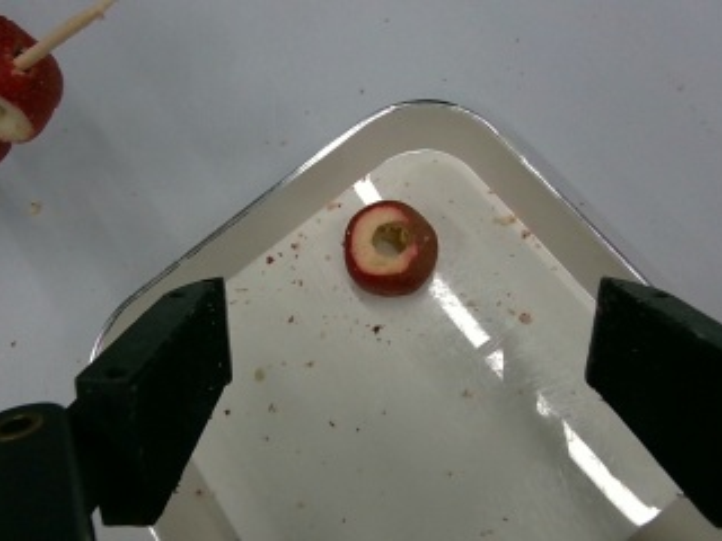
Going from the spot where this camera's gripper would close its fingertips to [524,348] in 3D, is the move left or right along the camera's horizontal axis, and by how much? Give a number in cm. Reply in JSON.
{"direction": "right", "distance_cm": 4.0}

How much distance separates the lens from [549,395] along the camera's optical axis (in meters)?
0.144

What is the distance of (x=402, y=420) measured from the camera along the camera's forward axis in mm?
148

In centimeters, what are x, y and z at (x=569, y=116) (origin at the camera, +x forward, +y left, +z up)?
(16.8, -7.2, 5.3)

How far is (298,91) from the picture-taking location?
186 mm

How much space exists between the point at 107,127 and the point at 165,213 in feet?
0.157

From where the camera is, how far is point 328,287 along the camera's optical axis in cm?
16.1

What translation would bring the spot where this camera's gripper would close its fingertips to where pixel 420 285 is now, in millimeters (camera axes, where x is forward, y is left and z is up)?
(36, -9, 4)

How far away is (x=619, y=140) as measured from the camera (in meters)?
0.164

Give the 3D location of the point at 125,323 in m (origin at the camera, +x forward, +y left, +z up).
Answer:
(0.154, 0.074, -0.017)

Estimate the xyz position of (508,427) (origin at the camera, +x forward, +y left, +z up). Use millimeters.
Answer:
(143, -43, -46)

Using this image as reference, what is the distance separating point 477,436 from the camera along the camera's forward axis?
0.144 metres

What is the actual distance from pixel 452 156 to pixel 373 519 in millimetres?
118

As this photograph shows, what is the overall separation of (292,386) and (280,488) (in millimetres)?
30

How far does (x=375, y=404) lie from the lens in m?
0.150

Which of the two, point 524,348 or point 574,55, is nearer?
point 524,348

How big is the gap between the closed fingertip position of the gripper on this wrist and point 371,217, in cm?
4.3

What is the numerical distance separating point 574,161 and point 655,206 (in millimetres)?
29

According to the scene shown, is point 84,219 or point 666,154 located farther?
point 84,219

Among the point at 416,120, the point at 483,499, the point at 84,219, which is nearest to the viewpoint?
the point at 483,499

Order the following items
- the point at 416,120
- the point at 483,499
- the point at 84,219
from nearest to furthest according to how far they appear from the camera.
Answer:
1. the point at 483,499
2. the point at 416,120
3. the point at 84,219

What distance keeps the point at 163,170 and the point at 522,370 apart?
0.146m

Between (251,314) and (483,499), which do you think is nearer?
(483,499)

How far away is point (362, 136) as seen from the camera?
160 millimetres

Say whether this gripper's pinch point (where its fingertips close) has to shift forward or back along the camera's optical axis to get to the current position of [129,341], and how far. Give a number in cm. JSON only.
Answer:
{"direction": "back", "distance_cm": 3.9}

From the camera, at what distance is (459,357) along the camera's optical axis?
15.0 cm

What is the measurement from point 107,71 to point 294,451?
170 mm
